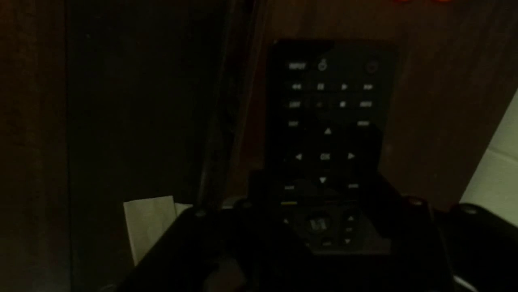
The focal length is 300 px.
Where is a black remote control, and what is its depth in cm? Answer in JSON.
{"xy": [330, 77], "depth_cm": 13.3}
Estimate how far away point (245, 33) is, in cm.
46.3
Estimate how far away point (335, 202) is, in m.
0.153
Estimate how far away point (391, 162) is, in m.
0.299
